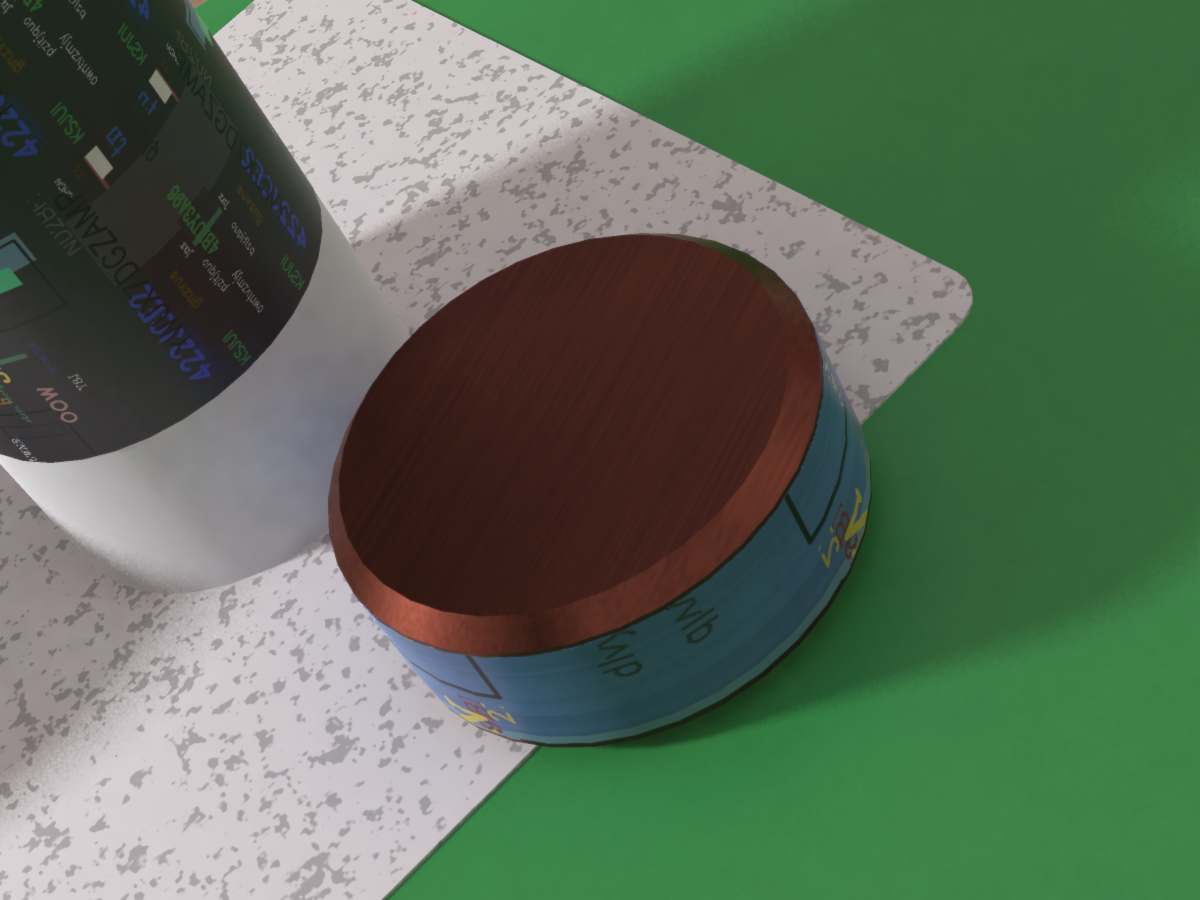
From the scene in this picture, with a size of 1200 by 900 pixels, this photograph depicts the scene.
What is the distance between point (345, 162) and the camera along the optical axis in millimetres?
482

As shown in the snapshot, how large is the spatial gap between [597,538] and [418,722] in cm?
5.8

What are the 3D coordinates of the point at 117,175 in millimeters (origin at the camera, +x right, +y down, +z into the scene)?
(-76, -43, 355)

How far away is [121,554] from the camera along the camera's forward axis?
412mm

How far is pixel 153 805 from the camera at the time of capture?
387 mm

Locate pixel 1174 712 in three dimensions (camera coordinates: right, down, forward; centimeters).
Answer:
(8.2, 3.8, 32.3)

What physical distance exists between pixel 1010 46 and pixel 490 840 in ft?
0.593

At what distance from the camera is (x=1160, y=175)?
1.280 ft

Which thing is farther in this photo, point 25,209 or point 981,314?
point 981,314

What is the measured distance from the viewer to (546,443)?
35.4 centimetres

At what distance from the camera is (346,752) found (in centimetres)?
37.8

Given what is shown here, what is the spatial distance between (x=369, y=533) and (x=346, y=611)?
45 millimetres

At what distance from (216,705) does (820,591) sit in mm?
114

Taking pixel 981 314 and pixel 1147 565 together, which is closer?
pixel 1147 565

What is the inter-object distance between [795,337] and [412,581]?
0.070m

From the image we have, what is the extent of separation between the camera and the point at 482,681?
0.345m

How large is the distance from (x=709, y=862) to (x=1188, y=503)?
0.299 ft

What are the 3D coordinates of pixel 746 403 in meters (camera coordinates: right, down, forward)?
(0.022, -0.007, 0.343)

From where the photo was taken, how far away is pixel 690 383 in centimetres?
35.1

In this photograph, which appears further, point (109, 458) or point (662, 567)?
point (109, 458)

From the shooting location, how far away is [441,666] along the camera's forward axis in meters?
0.348
